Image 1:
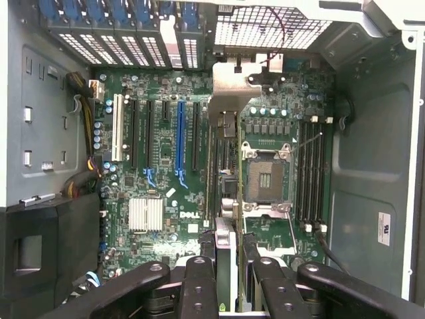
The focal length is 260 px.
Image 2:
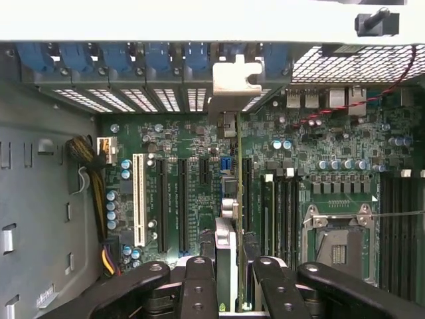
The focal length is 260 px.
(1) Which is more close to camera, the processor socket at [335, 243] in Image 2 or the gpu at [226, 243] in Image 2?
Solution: the gpu
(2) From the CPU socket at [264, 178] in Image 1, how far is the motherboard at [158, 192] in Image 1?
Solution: 14.2 centimeters
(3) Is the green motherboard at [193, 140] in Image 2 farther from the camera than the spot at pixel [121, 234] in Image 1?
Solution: no
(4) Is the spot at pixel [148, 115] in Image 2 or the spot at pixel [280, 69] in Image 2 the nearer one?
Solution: the spot at pixel [280, 69] in Image 2
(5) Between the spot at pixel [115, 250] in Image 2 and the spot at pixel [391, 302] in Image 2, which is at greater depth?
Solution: the spot at pixel [115, 250] in Image 2
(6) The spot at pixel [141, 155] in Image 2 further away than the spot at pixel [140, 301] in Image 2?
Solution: yes
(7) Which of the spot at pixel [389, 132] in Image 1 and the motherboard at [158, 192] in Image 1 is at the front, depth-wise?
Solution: the spot at pixel [389, 132] in Image 1
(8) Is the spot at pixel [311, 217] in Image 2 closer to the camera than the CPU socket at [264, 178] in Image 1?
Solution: yes
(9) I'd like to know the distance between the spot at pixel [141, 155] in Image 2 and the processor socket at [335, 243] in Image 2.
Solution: 20.9 centimeters
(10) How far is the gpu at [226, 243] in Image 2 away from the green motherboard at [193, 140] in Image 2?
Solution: 13.4 centimeters
